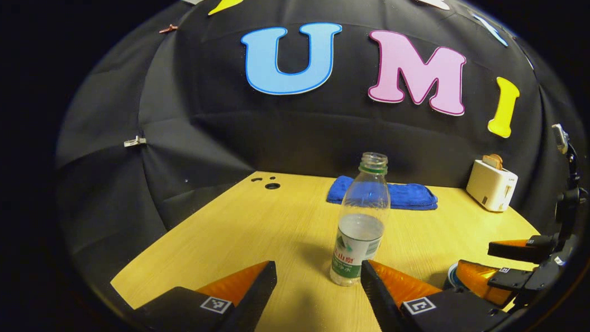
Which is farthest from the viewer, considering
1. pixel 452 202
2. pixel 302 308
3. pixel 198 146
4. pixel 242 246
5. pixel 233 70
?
pixel 198 146

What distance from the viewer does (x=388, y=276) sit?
99 mm

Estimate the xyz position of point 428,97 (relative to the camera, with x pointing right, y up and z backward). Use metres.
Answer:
(0.426, 0.274, -0.427)

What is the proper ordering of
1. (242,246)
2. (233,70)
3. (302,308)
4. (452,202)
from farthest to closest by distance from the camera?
(233,70) > (452,202) > (242,246) > (302,308)

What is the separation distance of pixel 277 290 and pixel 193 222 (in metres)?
0.32

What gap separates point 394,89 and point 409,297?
587 millimetres

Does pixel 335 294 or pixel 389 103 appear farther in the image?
pixel 389 103

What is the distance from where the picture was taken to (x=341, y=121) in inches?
21.73

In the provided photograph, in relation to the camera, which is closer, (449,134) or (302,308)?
(302,308)

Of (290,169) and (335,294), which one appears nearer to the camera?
(335,294)

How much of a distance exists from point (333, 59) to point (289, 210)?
0.53 m

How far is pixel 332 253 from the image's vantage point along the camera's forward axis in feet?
0.97

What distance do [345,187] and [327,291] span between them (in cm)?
38.4

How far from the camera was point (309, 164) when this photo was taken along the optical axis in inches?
25.61

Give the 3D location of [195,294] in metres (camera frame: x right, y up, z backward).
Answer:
(-0.065, -0.085, -0.068)

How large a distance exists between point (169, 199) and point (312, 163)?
649 mm

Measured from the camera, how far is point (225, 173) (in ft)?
2.40

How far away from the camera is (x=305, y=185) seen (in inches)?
23.72

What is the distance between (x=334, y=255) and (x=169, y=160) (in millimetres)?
744

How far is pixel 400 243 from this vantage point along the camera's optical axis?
0.960 feet

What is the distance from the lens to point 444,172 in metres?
0.52

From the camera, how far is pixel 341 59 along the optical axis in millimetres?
457

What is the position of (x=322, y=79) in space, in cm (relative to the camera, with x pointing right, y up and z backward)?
(7.6, 31.3, -49.8)
